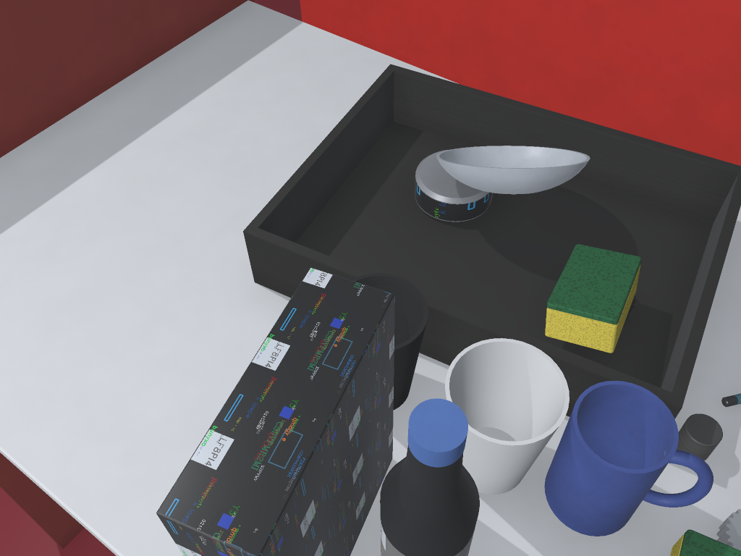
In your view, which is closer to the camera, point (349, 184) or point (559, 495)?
point (559, 495)

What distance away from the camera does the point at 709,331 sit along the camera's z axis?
26.45 inches

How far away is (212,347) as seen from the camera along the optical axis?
0.671m

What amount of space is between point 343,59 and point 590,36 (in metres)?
0.325

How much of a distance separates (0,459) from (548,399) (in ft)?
2.956

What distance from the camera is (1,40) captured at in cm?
78.6

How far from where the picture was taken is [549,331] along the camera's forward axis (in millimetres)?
630

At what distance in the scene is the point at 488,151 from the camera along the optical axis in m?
0.774

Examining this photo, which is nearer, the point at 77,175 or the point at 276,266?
the point at 276,266

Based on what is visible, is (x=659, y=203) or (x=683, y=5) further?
(x=683, y=5)

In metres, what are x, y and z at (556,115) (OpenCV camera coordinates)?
(0.199, -0.174, 0.763)

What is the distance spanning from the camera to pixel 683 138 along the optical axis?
93.7cm

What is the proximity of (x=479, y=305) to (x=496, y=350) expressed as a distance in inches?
6.14

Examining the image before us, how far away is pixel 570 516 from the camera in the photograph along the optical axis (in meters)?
0.543

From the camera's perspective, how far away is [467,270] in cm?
72.1

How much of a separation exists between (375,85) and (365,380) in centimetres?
47.2

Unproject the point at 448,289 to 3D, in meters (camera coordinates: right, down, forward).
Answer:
(0.077, 0.012, 0.706)

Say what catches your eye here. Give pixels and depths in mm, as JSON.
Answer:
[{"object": "sponge", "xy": [593, 297], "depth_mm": 612}, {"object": "mug", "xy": [622, 441], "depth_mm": 557}]
